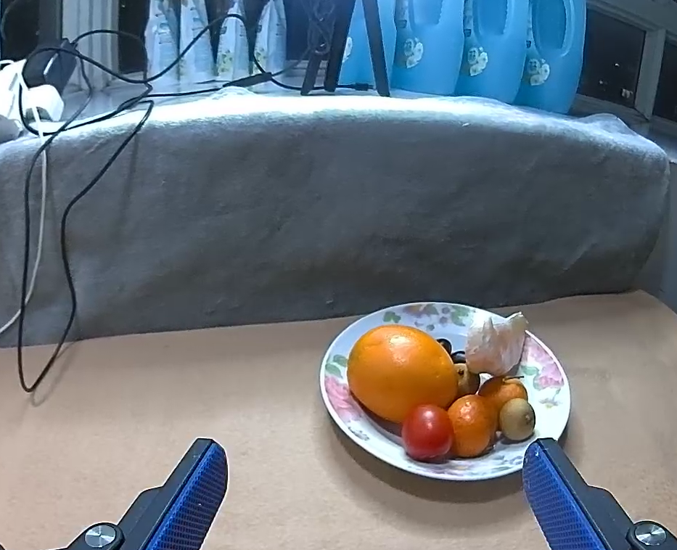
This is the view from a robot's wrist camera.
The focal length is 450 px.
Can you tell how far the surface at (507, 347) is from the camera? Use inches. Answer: About 11.7 inches.
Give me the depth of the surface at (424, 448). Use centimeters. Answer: About 23.7 centimeters.
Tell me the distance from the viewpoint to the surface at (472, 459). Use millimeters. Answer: About 251 millimeters.
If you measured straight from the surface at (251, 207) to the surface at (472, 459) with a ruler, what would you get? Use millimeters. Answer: About 243 millimeters.
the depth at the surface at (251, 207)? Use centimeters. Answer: About 34.4 centimeters.
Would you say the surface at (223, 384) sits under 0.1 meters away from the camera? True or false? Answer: False.
